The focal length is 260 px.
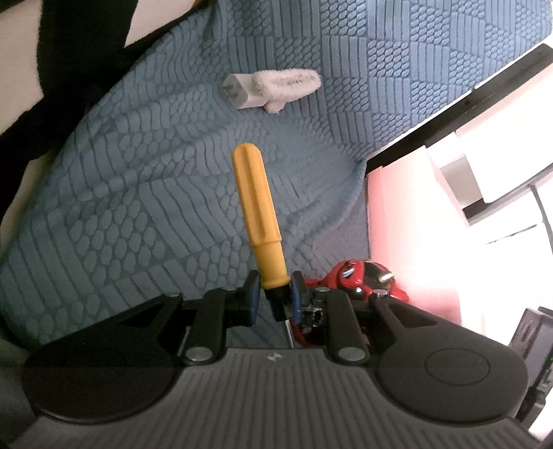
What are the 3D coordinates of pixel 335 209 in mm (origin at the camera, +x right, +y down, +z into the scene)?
(74, -17, 349)

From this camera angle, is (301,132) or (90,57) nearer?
(90,57)

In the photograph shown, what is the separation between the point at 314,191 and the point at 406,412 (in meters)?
0.31

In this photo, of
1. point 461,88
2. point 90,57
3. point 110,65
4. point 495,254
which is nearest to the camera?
point 90,57

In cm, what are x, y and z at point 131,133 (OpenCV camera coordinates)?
(-13.0, -7.7, 19.1)

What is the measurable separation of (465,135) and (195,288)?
509mm

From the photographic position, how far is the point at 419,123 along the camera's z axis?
0.37m

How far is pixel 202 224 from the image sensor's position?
217mm

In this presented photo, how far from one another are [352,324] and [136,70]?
10.56 inches

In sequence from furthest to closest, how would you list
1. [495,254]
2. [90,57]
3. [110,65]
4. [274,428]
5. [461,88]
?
[495,254] > [461,88] > [110,65] > [90,57] > [274,428]

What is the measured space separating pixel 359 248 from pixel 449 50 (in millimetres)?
337

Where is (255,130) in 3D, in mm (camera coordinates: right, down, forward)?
(-31, -110, 300)

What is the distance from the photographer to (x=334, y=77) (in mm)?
334

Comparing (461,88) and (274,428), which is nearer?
(274,428)

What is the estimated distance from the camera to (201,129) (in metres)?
0.24

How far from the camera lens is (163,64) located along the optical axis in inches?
8.60

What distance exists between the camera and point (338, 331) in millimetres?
72

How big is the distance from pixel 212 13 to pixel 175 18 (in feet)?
0.20

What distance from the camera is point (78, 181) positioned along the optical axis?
14.9 cm

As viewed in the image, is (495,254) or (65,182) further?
(495,254)

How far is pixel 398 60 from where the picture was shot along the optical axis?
0.29 meters

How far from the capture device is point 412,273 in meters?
0.31

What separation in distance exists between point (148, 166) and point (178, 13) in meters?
0.18
